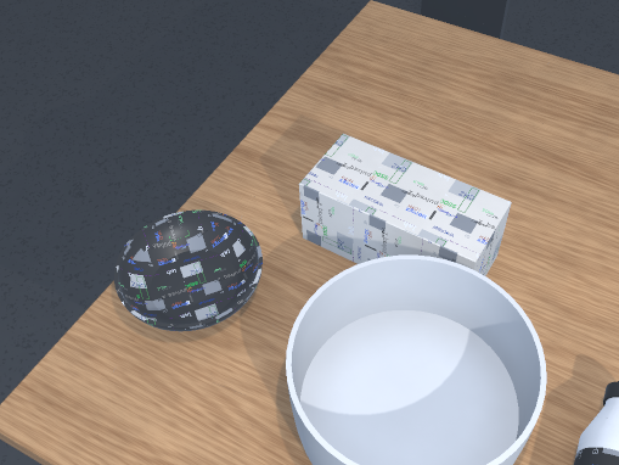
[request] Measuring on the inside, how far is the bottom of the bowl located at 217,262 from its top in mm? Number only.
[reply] 28
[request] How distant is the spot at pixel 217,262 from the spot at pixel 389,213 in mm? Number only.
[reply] 170
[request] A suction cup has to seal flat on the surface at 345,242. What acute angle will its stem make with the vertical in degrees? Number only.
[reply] 90
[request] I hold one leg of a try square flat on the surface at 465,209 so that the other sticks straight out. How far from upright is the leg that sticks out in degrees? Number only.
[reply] 0
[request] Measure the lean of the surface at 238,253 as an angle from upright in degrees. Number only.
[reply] 50
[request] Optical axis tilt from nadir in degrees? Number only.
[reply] 40
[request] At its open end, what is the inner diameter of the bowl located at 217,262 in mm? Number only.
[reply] 120
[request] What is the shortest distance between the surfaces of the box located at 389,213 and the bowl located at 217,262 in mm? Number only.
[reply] 47
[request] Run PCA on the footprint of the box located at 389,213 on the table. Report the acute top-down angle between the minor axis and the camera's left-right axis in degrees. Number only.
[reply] 55
